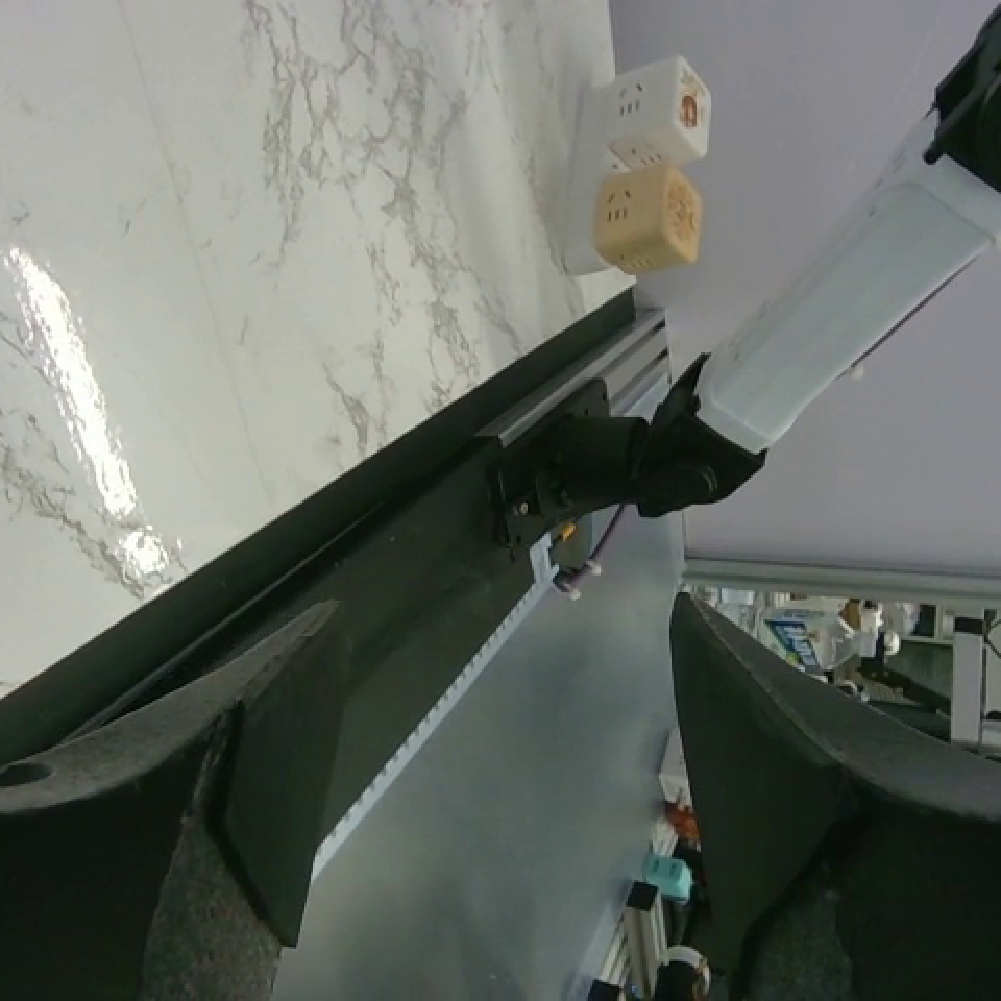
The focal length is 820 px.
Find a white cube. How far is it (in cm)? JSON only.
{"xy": [657, 115], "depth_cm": 57.1}
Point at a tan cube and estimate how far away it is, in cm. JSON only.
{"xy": [649, 209], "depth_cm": 55.8}
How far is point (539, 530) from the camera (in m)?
0.56
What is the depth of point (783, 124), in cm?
71.9
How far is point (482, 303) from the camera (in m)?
0.51
